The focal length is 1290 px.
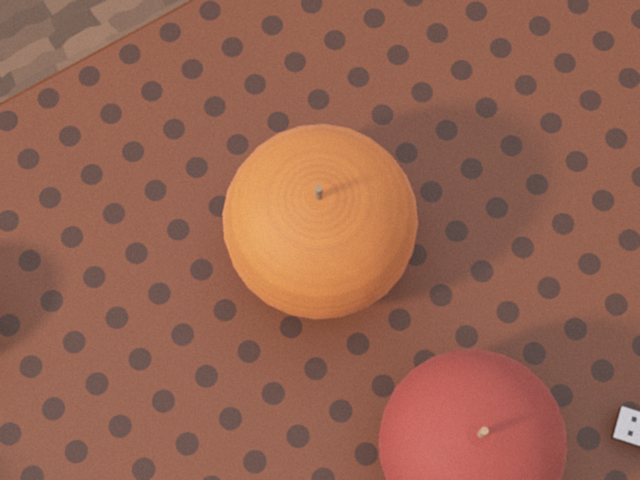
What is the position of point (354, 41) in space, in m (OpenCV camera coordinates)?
(0.014, -0.079, 0.516)

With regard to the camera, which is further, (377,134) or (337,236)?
(377,134)

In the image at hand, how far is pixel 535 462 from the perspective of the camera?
42.0 cm

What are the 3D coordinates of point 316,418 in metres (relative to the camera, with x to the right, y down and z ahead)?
(-0.001, 0.066, 0.479)

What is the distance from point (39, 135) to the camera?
50.8 cm

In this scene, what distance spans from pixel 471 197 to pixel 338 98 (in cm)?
6.6

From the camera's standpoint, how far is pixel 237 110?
0.509 meters

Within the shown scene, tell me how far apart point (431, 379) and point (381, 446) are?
30mm

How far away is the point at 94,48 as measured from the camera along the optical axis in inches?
52.54

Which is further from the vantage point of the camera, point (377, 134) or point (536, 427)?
point (377, 134)

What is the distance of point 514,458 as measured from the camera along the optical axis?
0.417 meters

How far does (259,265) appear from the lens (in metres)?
0.441

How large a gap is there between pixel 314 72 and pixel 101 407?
0.507 ft

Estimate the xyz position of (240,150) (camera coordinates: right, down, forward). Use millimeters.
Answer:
(-31, -35, 505)

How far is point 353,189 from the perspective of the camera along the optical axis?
435mm

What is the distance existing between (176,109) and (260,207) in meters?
0.090

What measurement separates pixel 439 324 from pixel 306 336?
50 millimetres

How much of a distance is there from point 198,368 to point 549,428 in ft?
0.443

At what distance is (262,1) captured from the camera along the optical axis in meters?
0.520

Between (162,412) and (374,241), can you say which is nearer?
(374,241)

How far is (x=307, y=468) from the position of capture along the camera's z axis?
18.67 inches
